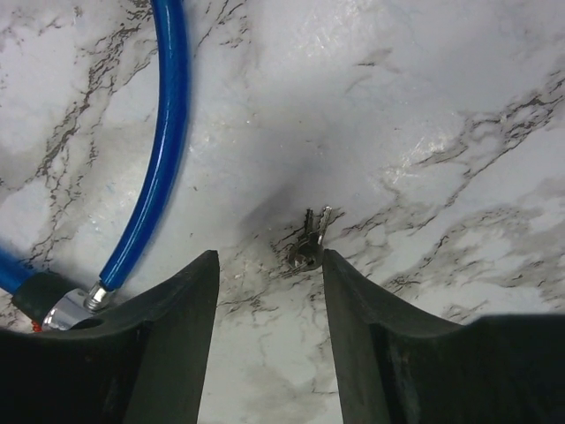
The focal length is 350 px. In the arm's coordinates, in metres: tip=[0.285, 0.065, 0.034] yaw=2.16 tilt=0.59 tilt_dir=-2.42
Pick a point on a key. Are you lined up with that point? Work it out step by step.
Key: pixel (306, 253)
Going straight down, the gripper lands at: (276, 240)
Offset right in the picture ≈ 0.015 m
Offset up in the picture ≈ -0.006 m
Picture right, in the arm's axes = (cos(yaw), sin(yaw)) = (cos(2.16), sin(2.16)) = (-0.556, 0.831)
Picture up, in the arm's axes = (-sin(yaw), cos(yaw)) = (-0.831, -0.556)
Move = offset right × picture right + offset up × picture up = 0.015 × (-0.556, 0.831) + (-0.006) × (-0.831, -0.556) = (-0.003, 0.016) m
Target = tip + move = (0.285, 0.065) + (-0.003, 0.016) = (0.282, 0.081) m
Distance to move = √((-0.003)² + 0.016²) = 0.016 m
Lined up (within 0.02 m)? 0.016 < 0.02, so yes
